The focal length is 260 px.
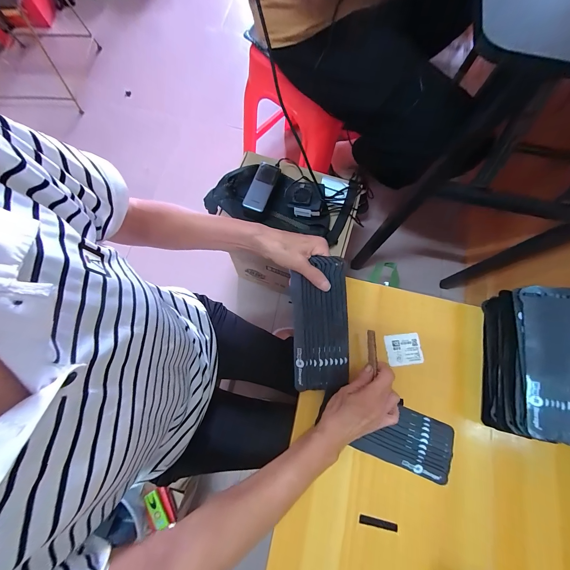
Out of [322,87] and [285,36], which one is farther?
[322,87]

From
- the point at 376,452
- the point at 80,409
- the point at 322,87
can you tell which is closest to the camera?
the point at 80,409

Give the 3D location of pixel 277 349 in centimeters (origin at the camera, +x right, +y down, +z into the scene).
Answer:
(-1.5, 13.2, 53.0)

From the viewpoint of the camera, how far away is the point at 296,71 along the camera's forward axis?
0.559 meters

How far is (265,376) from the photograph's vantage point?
53.7 cm

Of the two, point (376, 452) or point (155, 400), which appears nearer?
point (155, 400)

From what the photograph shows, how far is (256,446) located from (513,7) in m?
1.193

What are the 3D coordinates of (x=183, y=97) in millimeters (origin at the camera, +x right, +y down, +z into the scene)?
(-513, -948, 1304)

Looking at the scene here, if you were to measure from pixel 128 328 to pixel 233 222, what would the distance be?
18.2 centimetres

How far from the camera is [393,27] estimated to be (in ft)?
1.713

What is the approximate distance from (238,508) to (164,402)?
0.463 feet

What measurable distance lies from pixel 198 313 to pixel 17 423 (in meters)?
0.325

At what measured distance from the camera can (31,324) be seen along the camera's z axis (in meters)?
0.152

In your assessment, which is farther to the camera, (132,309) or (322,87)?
(322,87)

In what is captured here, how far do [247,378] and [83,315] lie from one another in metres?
0.394

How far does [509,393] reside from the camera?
1.227 ft

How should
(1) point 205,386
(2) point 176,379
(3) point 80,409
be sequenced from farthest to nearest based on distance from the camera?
(1) point 205,386
(2) point 176,379
(3) point 80,409

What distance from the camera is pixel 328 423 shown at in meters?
0.339

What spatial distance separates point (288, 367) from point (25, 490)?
1.322 ft

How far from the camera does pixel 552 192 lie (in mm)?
576

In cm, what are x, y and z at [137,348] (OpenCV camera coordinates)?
(-14.4, 6.2, 25.1)

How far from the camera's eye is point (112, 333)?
0.223 m

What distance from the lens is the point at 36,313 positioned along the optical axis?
0.152 m
